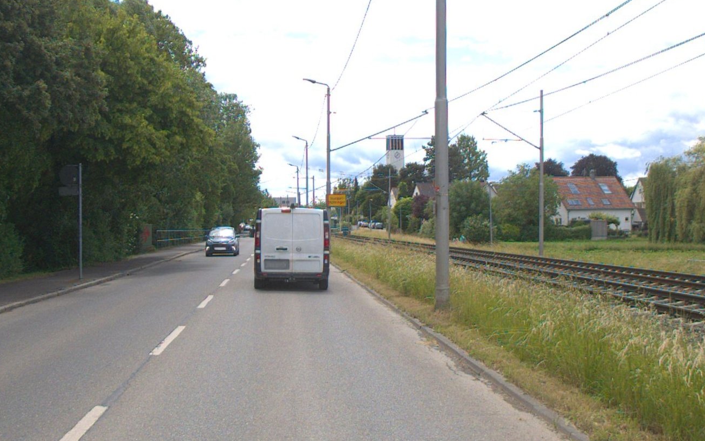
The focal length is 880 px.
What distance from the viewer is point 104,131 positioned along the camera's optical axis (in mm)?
29047

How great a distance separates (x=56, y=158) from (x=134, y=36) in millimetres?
5312

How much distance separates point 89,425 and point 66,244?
2984 cm

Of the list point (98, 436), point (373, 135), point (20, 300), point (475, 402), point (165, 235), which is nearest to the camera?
point (98, 436)

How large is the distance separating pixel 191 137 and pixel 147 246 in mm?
20303

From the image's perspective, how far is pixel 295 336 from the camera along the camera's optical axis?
40.6 feet

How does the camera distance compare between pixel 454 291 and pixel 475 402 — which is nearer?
pixel 475 402

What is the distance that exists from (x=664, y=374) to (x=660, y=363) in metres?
0.23

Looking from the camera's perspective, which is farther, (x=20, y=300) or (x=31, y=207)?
(x=31, y=207)

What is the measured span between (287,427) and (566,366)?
10.7 feet

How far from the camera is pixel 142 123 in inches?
1183

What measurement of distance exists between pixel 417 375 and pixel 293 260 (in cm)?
1118

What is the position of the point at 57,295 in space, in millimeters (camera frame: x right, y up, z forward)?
(-6816, -1641, 19907)

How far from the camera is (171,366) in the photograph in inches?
380

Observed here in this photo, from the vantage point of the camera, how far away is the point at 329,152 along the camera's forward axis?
4666cm

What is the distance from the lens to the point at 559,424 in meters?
7.13

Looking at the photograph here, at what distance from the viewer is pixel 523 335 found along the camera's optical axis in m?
10.7

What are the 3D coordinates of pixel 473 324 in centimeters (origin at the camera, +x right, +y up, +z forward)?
(180, -147, 1314)

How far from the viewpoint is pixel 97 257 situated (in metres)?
34.7

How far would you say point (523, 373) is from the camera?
9118 millimetres

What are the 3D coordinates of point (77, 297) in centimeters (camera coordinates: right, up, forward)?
(-632, -169, 1978)

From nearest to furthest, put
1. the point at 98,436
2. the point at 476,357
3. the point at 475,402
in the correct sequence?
1. the point at 98,436
2. the point at 475,402
3. the point at 476,357

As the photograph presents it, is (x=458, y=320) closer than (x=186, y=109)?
Yes
